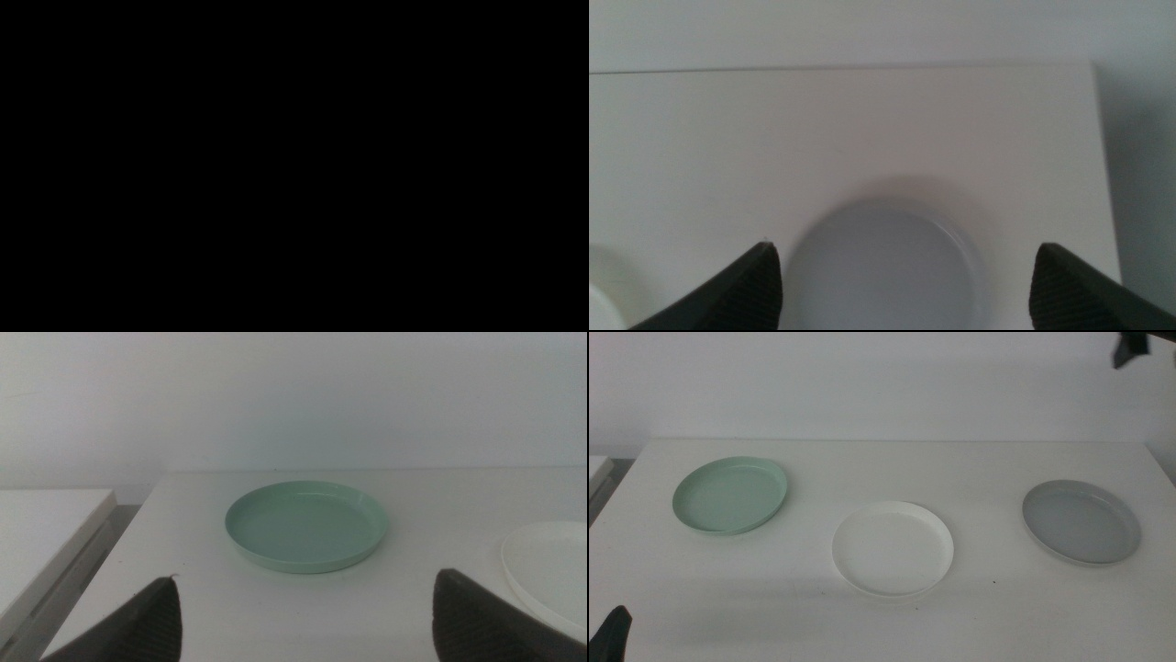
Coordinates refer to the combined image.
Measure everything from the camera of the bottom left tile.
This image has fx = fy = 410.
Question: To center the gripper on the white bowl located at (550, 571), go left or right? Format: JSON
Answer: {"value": "right"}

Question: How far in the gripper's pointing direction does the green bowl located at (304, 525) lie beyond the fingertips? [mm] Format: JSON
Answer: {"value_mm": 337}

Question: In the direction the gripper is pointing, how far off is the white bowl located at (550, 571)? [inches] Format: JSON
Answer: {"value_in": 9.5}

